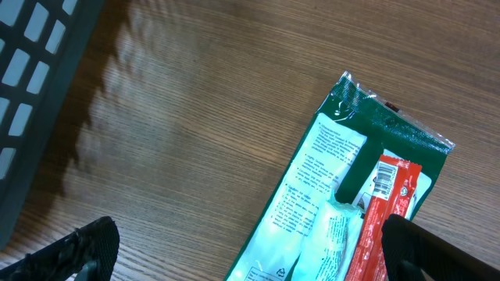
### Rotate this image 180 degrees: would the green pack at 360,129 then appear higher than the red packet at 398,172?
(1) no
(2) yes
1

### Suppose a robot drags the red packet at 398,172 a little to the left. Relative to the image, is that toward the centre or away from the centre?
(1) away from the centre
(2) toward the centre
2

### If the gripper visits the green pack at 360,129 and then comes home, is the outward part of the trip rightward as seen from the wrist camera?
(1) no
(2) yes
2

